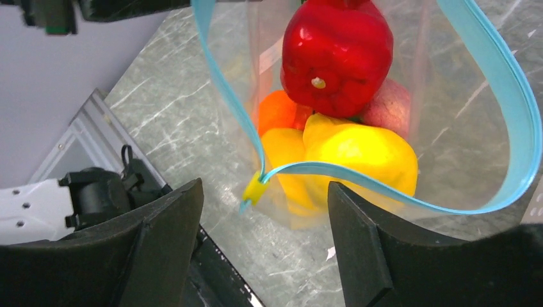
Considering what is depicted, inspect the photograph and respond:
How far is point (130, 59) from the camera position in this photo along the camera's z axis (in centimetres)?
55.6

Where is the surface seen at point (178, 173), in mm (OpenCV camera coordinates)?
(-159, 35, 451)

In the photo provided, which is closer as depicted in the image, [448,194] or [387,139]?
[387,139]

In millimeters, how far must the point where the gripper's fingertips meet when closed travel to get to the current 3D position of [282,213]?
236

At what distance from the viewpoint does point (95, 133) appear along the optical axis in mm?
535

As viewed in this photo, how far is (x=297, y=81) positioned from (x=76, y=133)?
21.76 inches

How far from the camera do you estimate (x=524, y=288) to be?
0.03 meters

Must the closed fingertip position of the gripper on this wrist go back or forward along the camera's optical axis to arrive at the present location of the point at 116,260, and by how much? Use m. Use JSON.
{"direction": "back", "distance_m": 0.083}

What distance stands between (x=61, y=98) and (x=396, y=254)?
25.85 inches

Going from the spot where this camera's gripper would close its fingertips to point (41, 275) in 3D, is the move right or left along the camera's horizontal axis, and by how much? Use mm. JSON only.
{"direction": "left", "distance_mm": 36}

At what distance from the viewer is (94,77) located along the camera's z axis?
1.789 ft

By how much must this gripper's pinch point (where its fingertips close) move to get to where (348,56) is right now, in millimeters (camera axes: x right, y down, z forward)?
(50, -77, 19)

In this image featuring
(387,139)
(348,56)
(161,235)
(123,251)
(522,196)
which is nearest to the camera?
(123,251)

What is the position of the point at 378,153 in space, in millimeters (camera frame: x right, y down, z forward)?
(69, 1, 187)

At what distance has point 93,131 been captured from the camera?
0.54 meters

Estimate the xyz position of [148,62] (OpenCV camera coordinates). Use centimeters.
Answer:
(-24.4, -17.0, 52.6)

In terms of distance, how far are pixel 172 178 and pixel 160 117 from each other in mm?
115

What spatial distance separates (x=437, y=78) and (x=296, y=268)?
11.63 inches

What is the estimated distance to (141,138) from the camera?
0.49 m

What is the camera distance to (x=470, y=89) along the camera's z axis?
323 mm

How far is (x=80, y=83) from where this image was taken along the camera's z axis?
53.7 cm

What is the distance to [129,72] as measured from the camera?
540 millimetres

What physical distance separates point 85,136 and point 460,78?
2.091ft

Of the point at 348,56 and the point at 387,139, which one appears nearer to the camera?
the point at 348,56

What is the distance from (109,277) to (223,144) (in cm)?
37.2

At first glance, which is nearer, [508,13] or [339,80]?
[339,80]

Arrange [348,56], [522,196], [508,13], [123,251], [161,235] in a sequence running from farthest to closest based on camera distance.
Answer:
[508,13]
[522,196]
[348,56]
[161,235]
[123,251]
